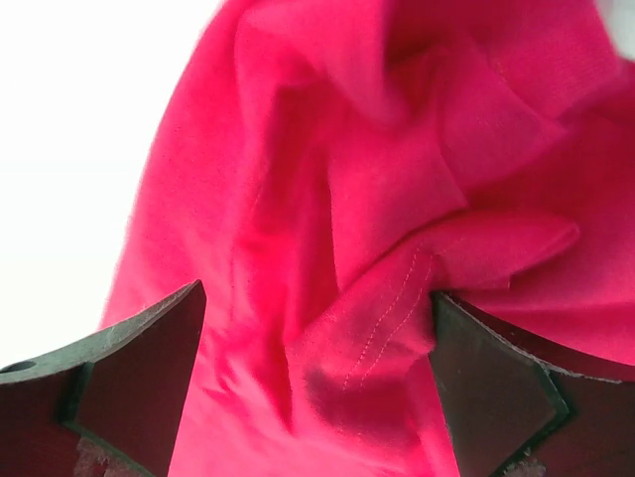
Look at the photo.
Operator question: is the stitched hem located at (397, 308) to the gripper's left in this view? Nope.
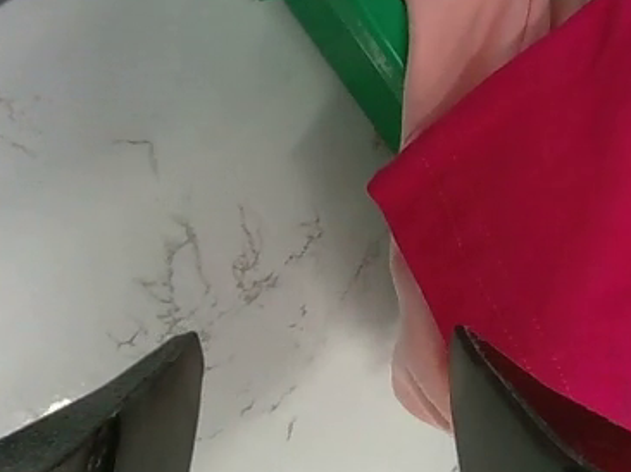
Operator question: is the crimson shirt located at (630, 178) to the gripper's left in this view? Nope.
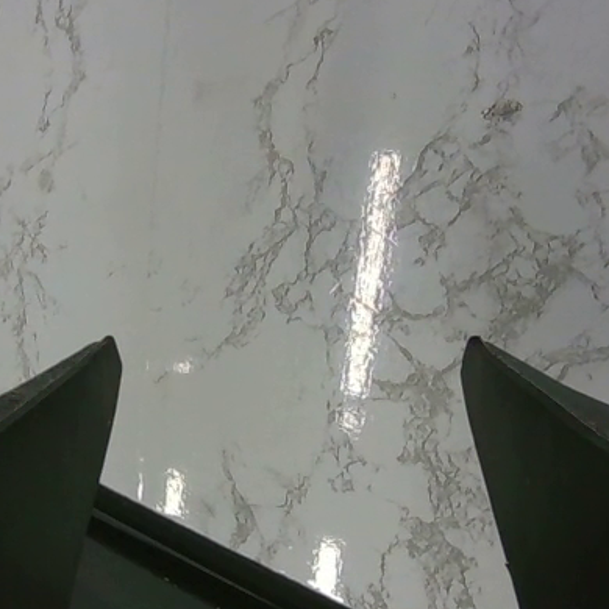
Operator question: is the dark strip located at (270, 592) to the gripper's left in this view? Yep.
